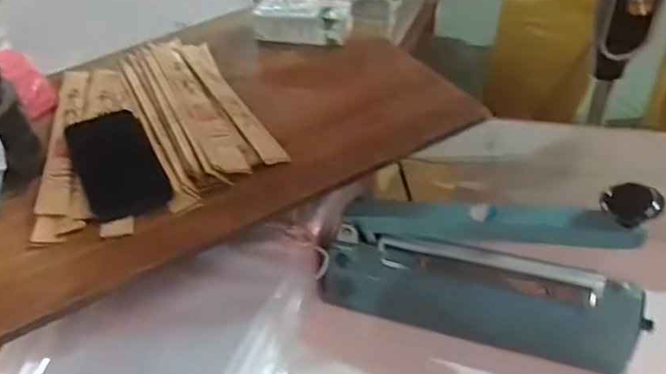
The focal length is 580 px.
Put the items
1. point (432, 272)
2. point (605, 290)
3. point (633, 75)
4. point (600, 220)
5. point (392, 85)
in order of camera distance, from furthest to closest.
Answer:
point (633, 75), point (392, 85), point (432, 272), point (605, 290), point (600, 220)

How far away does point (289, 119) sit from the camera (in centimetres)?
66.4

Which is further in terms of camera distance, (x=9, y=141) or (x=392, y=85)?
(x=392, y=85)

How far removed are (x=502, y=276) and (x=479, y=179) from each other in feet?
0.536

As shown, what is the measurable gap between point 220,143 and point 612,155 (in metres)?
0.412

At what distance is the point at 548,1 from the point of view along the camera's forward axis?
1.520 metres

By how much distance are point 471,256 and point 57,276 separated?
1.310ft

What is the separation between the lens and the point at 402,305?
24.65 inches

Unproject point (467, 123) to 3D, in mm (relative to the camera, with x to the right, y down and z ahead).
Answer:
(144, -68, 632)

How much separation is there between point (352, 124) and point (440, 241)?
0.538ft

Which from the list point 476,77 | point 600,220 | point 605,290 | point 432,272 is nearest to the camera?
point 600,220

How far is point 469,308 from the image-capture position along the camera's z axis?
0.607 meters

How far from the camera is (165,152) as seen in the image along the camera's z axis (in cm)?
58.4

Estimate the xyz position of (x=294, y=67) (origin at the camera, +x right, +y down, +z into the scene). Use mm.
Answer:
(-51, -156, 760)

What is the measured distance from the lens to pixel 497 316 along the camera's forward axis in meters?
0.598

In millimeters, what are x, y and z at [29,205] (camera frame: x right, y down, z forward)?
(-312, 19, 581)

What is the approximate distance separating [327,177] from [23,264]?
0.980 ft

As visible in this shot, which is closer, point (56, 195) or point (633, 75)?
point (56, 195)

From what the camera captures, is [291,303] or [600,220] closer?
[600,220]

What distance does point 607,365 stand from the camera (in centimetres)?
55.9

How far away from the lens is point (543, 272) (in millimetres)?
562

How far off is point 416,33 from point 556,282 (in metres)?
1.550

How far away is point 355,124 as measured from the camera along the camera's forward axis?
0.646m
